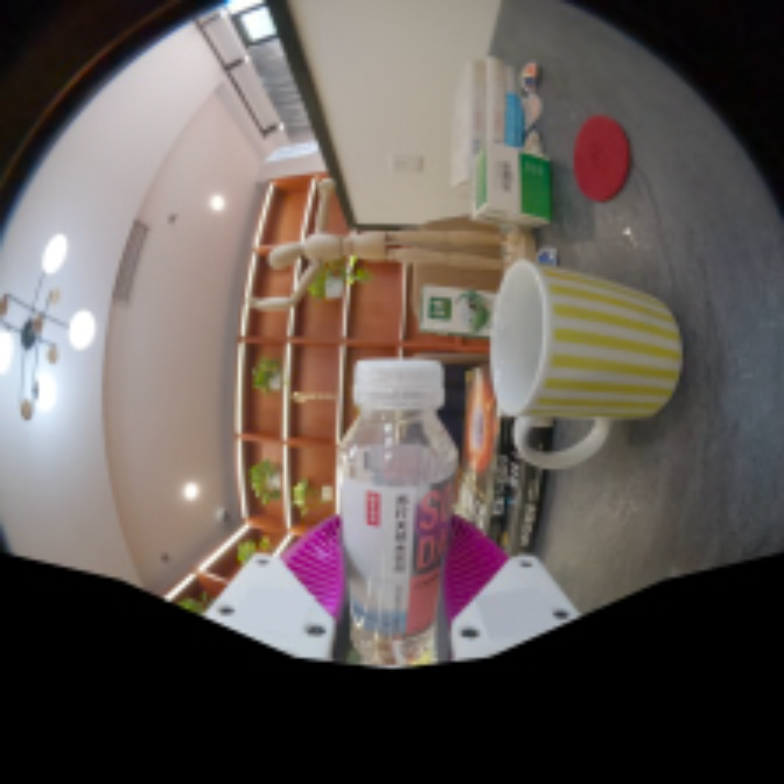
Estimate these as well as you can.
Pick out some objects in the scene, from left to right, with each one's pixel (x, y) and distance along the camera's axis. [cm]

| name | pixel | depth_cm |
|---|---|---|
| green potted plant | [201, 607] | 115.4 |
| green potted plant | [246, 551] | 197.5 |
| green potted plant | [264, 477] | 232.5 |
| green potted plant | [267, 376] | 229.9 |
| orange shelving unit | [320, 344] | 244.9 |
| green potted plant | [334, 278] | 224.3 |
| green and white box | [442, 309] | 33.6 |
| green and white box | [512, 187] | 24.3 |
| yellow striped mug | [579, 344] | 10.5 |

